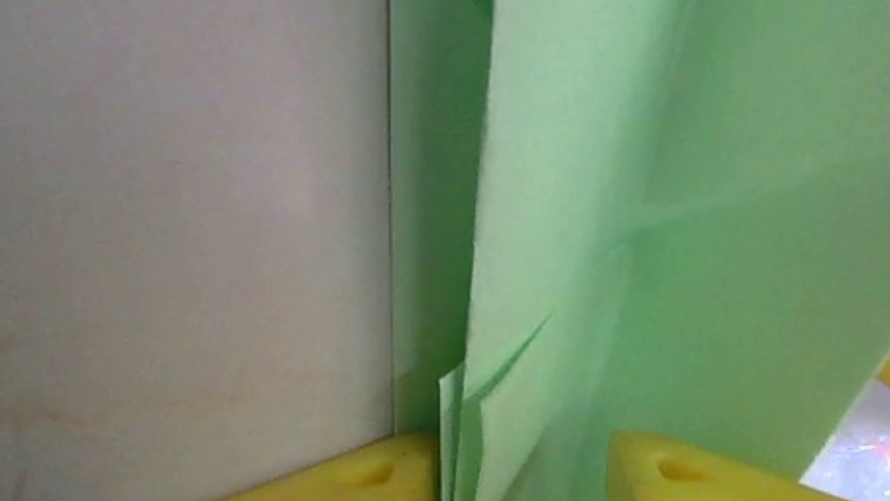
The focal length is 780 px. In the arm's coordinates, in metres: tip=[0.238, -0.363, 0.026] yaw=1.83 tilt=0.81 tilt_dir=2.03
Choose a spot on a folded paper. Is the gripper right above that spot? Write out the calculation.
Folded paper: pixel (746, 66)
Going straight down, the gripper lands at: (516, 466)
Gap right in the picture: about 0.024 m
Gap up in the picture: about 0.047 m
Picture right, in the arm's axes = (cos(yaw), sin(yaw)) = (cos(1.83), sin(1.83)) = (-0.256, 0.967)
Picture up, in the arm's axes = (-sin(yaw), cos(yaw)) = (-0.967, -0.256)
Move = gap right * picture right + gap up * picture up = 0.024 * (-0.256, 0.967) + 0.047 * (-0.967, -0.256) = (-0.052, 0.011) m
Target = tip + move = (0.238, -0.363) + (-0.052, 0.011) = (0.186, -0.352) m
Distance to move = sqrt((-0.052)^2 + 0.011^2) = 0.053 m
Lined up (within 0.02 m)? 0.053 >= 0.02, so no
